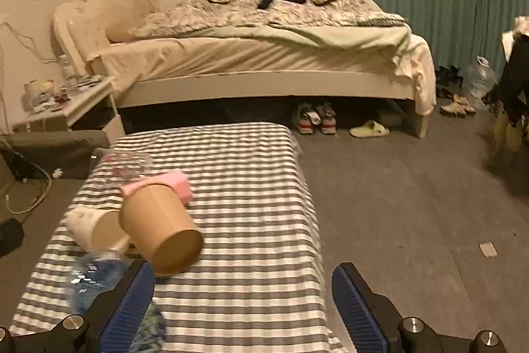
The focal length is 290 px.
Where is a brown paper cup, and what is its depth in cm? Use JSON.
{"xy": [156, 220], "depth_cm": 31.5}
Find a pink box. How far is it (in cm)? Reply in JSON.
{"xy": [179, 180], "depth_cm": 41.4}
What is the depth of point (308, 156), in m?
1.466
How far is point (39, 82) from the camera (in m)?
1.125
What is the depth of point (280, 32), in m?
1.312
